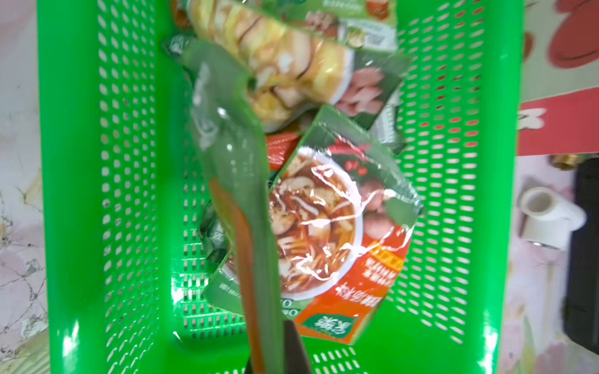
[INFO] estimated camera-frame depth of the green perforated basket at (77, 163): 103 mm
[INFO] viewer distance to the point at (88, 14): 105 mm
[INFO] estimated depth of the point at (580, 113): 225 mm
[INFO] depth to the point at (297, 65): 135 mm
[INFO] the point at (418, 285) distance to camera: 234 mm
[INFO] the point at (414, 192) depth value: 167 mm
